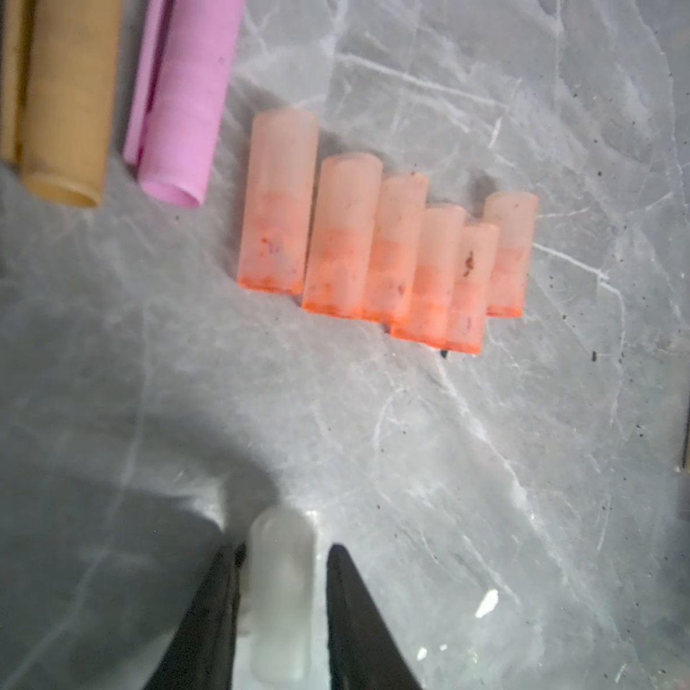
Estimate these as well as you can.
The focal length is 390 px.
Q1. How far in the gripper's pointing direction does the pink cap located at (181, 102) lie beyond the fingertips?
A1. 2.4 cm

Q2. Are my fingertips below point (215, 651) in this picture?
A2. no

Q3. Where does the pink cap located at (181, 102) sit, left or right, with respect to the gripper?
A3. left

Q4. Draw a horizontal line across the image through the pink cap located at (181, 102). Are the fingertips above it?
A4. no

